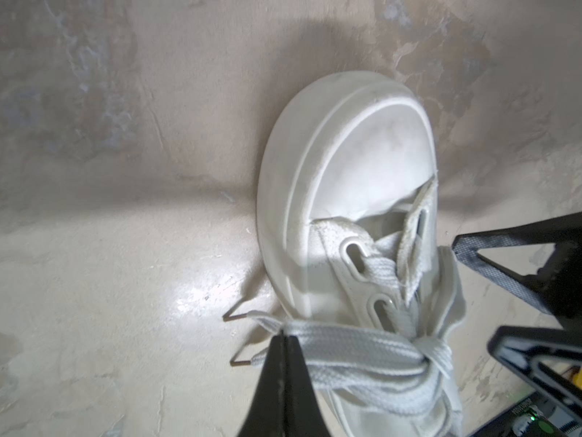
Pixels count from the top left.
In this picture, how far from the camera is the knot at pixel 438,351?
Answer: 10.6 cm
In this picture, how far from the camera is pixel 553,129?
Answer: 22.8 cm
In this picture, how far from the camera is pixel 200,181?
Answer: 12.8 cm
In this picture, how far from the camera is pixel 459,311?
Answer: 12.1 cm
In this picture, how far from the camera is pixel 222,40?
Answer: 11.3 cm
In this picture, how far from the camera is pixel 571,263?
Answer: 15.4 cm
